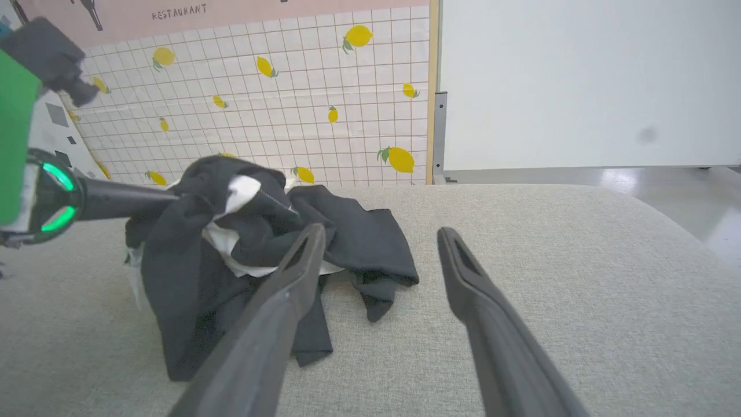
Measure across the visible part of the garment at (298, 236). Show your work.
Physical size ≈ 23.0 cm
Endpoints: (144, 285), (385, 209)
Apparent size = √((385 − 144)² + (285 − 209)²) = 253 px
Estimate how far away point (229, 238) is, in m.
0.227
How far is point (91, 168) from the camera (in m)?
1.105
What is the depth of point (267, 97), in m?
0.883
